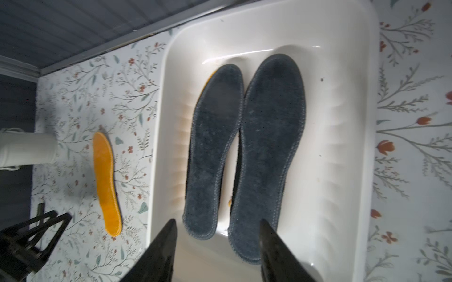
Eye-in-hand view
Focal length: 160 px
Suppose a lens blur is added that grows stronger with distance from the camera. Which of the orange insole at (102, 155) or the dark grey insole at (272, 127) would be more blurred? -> the orange insole
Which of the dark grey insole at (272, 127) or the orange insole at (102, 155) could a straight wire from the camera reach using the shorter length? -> the dark grey insole
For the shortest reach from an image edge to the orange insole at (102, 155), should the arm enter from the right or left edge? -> left
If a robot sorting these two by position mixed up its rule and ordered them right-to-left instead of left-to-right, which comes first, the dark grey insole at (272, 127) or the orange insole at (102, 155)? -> the dark grey insole
